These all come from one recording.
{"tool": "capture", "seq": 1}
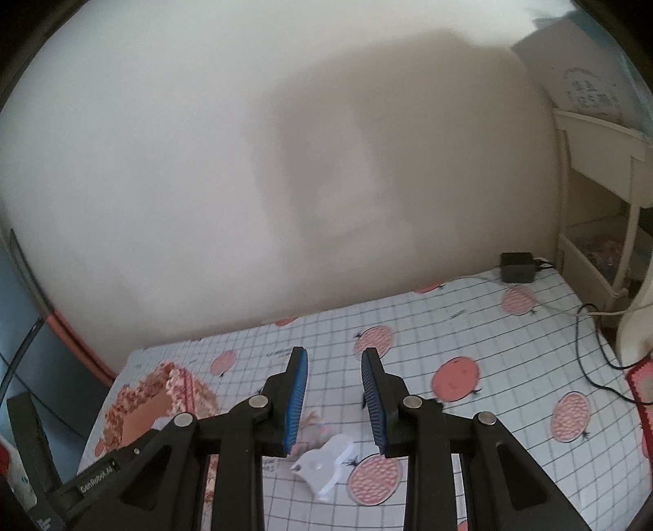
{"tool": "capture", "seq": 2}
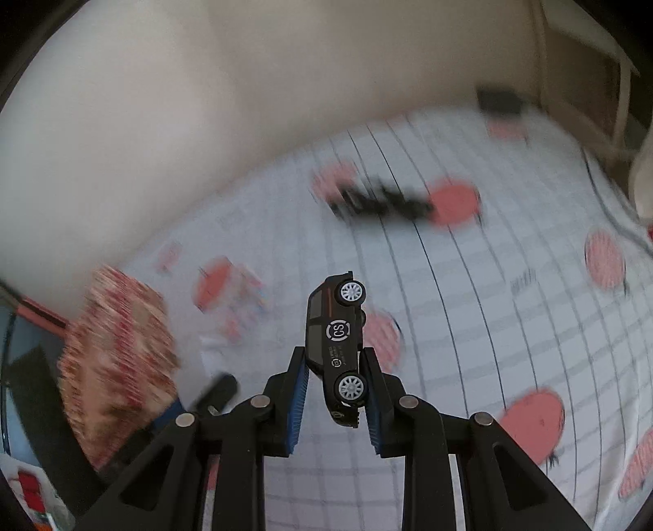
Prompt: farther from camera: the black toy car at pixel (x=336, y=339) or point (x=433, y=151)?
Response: point (x=433, y=151)

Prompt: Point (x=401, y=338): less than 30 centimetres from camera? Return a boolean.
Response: true

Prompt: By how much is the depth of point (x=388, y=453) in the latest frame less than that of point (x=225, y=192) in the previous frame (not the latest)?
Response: 36.5 centimetres

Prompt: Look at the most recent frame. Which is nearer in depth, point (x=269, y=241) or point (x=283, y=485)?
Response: point (x=283, y=485)

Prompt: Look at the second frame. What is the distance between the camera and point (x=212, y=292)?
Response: approx. 28.5 centimetres

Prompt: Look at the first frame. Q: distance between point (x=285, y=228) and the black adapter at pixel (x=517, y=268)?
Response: approx. 42.8 centimetres

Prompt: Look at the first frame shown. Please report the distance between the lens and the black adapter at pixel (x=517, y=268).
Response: approx. 33.1 centimetres

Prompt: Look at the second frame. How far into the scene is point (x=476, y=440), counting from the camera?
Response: approx. 5.6 centimetres

